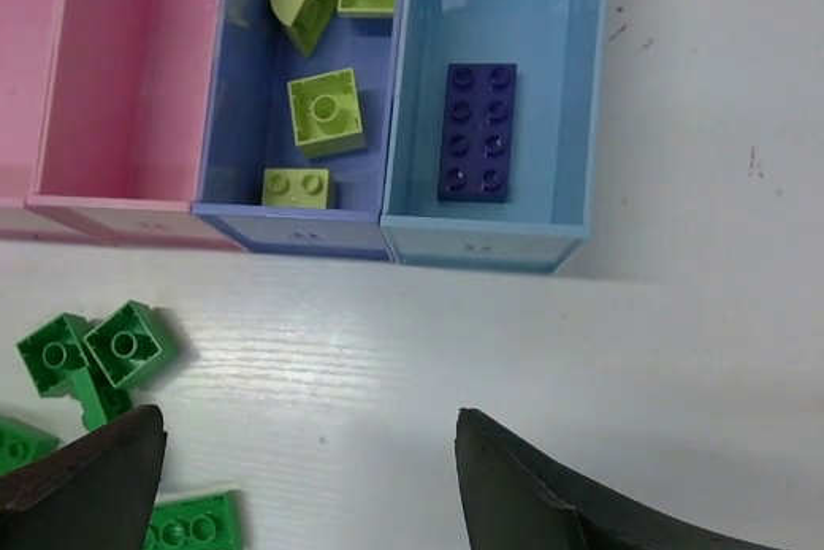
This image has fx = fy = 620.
Taking horizontal pixel position as a number rising toward the right, does the yellow-green lego at pixel <305, 0> score higher than the purple brick at pixel <477, 143>?
1) yes 2) no
Answer: 2)
Passing an item from the spot of the purple brick at pixel <477, 143> to the spot of the yellow-green lego at pixel <305, 0>, which image direction does it move: right or left?
1) right 2) left
Answer: 2)
Scanning upward from the bottom edge of the image, which of the yellow-green lego at pixel <305, 0> or the purple brick at pixel <477, 143> do you hit first?
1) the yellow-green lego 2) the purple brick
Answer: 2)
